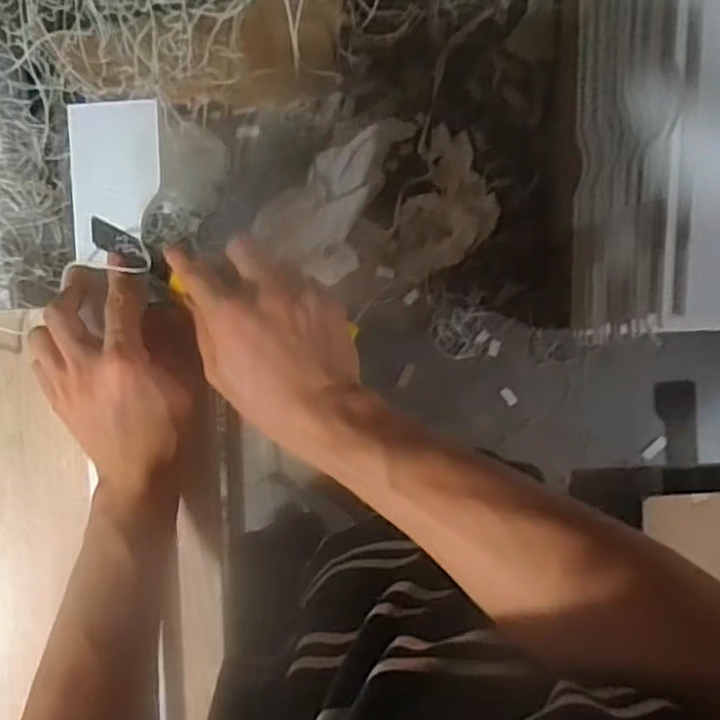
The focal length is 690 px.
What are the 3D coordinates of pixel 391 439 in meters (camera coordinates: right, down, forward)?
(0.014, 0.046, 0.393)

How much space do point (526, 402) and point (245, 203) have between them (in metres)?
0.673

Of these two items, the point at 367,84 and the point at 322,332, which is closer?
the point at 322,332

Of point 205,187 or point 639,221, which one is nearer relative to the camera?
point 639,221

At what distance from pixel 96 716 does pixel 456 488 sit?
0.227 meters

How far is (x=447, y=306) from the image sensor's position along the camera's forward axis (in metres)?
1.361

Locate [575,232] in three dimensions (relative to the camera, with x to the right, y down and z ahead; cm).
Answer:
(34.1, -20.4, 127.2)

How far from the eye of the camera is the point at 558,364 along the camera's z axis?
1403mm

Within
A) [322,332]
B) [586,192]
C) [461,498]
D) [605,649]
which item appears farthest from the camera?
[586,192]

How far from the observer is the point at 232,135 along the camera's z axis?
1.335m

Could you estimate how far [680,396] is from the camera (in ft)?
4.672

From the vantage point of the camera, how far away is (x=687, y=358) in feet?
4.583

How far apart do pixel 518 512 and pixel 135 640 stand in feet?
0.723

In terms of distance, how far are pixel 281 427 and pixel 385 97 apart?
1.082 m

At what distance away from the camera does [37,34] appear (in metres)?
0.960

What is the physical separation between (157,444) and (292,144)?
1.048 m

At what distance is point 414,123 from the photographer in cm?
135.2

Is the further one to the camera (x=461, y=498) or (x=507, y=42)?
(x=507, y=42)

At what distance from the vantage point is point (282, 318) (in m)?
0.406

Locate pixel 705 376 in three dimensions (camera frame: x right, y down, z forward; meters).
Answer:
(0.610, 0.042, 1.416)

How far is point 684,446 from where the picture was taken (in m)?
1.452

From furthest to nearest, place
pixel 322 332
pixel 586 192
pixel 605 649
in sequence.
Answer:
pixel 586 192 → pixel 322 332 → pixel 605 649

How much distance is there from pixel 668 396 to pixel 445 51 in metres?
0.754
